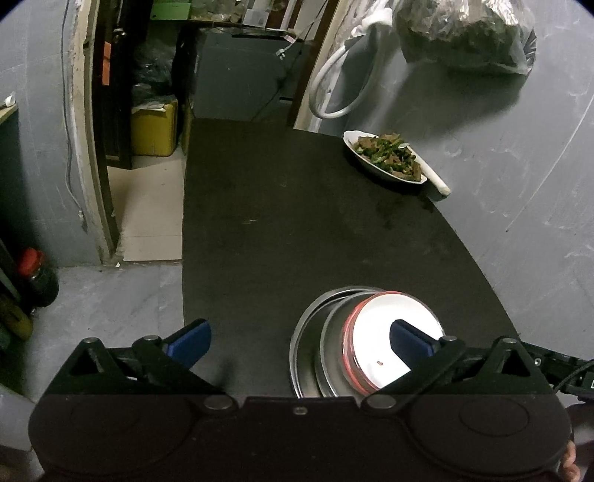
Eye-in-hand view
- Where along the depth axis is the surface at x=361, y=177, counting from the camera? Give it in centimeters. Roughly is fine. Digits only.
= 50
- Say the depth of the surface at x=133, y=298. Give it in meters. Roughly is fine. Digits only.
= 0.94
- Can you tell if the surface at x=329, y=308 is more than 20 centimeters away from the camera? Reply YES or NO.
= YES
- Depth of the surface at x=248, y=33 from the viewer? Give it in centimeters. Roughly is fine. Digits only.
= 80
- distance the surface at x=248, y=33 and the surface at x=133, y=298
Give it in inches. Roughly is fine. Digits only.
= 45
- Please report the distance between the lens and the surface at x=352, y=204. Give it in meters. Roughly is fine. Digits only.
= 0.42
